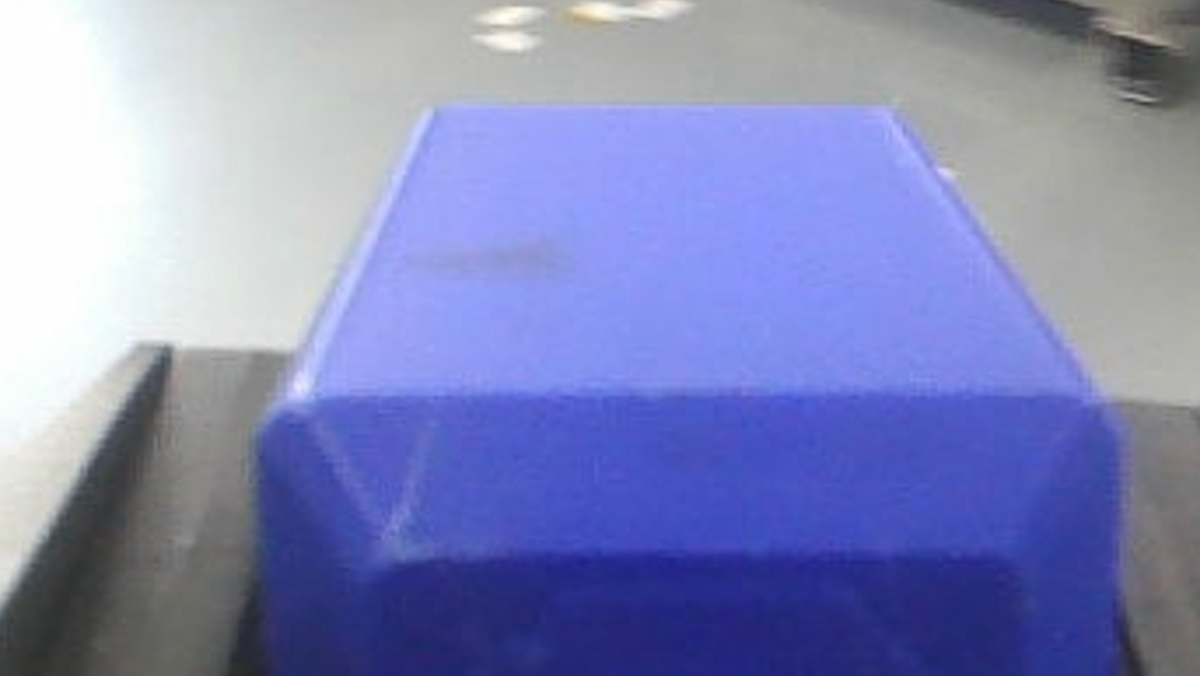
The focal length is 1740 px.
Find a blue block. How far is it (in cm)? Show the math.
Location: (690, 481)
Edges: (264, 576), (1114, 576)
Size in the image = 1114 − 264 = 850 px
Actual size ≈ 4.2 cm
Distance = focal length × actual size / size in the image = 1740 × 4.2 / 850 = 8.6 cm
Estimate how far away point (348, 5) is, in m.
2.486
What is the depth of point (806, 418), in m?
0.085
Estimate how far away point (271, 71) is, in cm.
234.5
